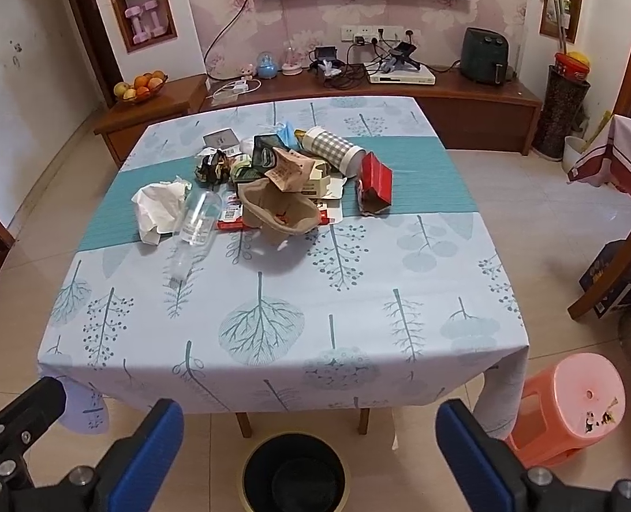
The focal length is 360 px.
- What distance is the spot at pixel (x=401, y=259) from the camera at, in centimeters?
= 44.8
- What depth would a depth sensor at the camera report for the spot at pixel (x=396, y=467), in centimeters?
= 82.0
- Checking: how far is the spot at pixel (x=50, y=351) from the spot at pixel (x=507, y=485), in centimeters?
= 54.7
- What distance separates the spot at pixel (x=258, y=278) from the spot at pixel (x=522, y=140), in centimeters?
= 194.6
- Between the spot at pixel (x=43, y=101) and the spot at pixel (x=401, y=259), how far is it, in centimeters?
= 302.6
- What's the z-distance of the spot at pixel (x=50, y=351) from the camera, in centimeters?
= 39.2
- The spot at pixel (x=522, y=140) vs the spot at pixel (x=507, y=485), which is nearer the lens?
= spot at pixel (x=507, y=485)
- Work out how far the spot at pixel (x=258, y=278) is from the camera's viewpoint. In centimeters, please.
= 44.4
